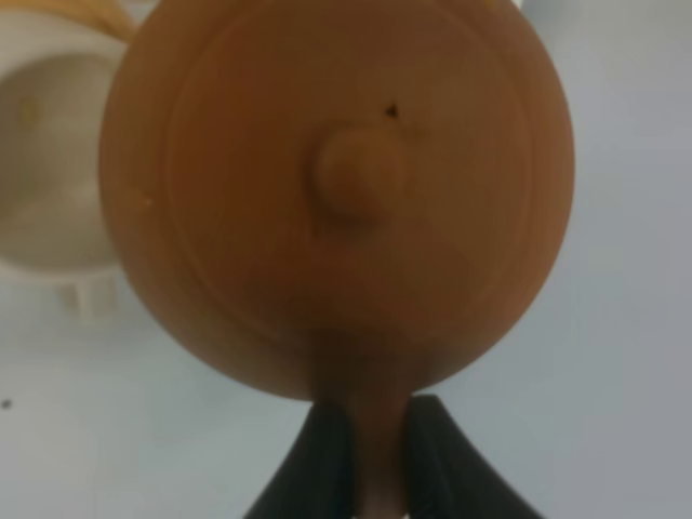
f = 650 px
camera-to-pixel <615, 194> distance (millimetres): 281
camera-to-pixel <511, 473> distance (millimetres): 335
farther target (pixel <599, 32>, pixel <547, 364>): pixel <547, 364>
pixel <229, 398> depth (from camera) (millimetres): 261
